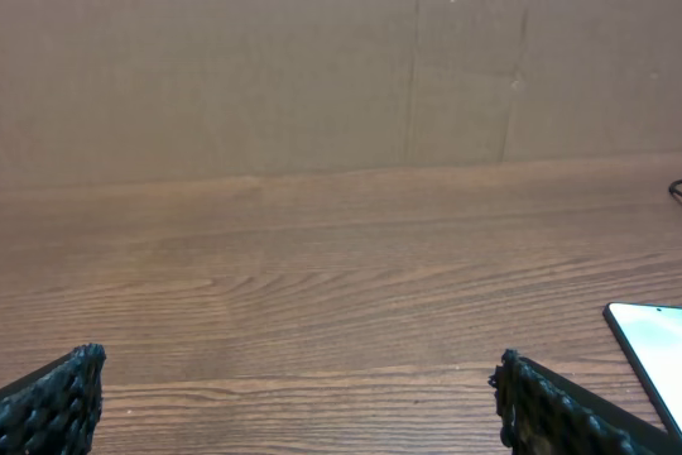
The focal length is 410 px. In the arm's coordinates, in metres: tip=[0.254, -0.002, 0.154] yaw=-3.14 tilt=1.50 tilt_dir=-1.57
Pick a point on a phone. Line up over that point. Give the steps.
Phone: at (662, 334)
Spot straight below the gripper: below the picture
Offset right in the picture ≈ 0.258 m
Offset up in the picture ≈ 0.156 m
Picture right, in the arm's axes = (cos(yaw), sin(yaw)) = (cos(-3.14), sin(-3.14)) = (-1.000, -0.002)
Picture up, in the arm's axes = (-sin(yaw), cos(yaw)) = (0.002, -1.000)
Move = offset right * picture right + offset up * picture up = 0.258 * (-1.000, -0.002) + 0.156 * (0.002, -1.000) = (-0.258, -0.157) m
New position = tip + move = (0.254, -0.002) + (-0.258, -0.157) = (-0.004, -0.159) m
Distance to move = sqrt((-0.258)^2 + (-0.157)^2) = 0.302 m
Lined up to begin with (within 0.02 m)? 0.302 >= 0.02, so no
